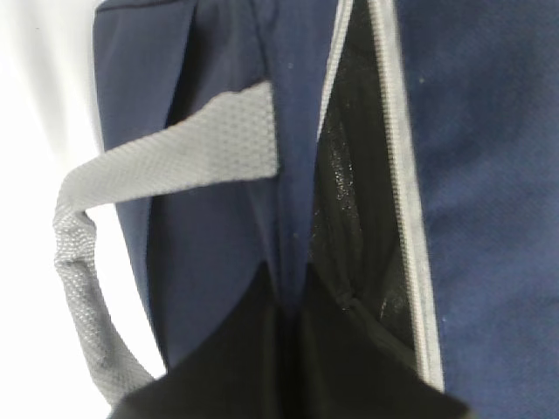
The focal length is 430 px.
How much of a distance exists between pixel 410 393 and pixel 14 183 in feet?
0.97

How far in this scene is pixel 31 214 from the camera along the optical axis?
29.0 cm

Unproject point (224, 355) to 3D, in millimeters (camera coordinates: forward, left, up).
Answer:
(72, 9, -27)

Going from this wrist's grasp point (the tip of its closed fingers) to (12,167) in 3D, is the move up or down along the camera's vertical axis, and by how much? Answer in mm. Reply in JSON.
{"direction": "up", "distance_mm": 50}

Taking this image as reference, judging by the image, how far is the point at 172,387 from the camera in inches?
2.41

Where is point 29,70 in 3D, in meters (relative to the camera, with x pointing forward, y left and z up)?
(0.276, 0.159, 0.080)

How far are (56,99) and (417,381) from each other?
0.946 ft

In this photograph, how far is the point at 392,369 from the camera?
69 millimetres

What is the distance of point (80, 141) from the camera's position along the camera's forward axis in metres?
0.29

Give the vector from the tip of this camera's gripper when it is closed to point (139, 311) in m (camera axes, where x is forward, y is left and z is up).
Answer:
(0.201, 0.107, -0.055)

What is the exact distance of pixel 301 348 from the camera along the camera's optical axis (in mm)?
84

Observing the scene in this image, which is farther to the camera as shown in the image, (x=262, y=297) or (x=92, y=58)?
(x=92, y=58)

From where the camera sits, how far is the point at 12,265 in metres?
0.29

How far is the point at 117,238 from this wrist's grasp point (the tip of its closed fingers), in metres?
0.22

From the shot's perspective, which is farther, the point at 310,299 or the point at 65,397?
the point at 65,397

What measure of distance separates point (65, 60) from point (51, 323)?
0.590 ft

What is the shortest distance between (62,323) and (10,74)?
6.72 inches

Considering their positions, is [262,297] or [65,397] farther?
[65,397]

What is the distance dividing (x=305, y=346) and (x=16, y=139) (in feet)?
0.90

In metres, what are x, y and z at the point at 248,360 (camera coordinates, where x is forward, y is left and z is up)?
(0.071, 0.005, -0.027)

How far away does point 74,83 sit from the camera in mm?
285

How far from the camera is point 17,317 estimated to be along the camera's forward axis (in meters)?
0.30

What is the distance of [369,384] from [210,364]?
0.03m

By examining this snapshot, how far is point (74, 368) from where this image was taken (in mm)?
313

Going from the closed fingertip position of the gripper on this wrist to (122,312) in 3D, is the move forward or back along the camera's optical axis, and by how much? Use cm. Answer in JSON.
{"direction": "forward", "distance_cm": 19.8}
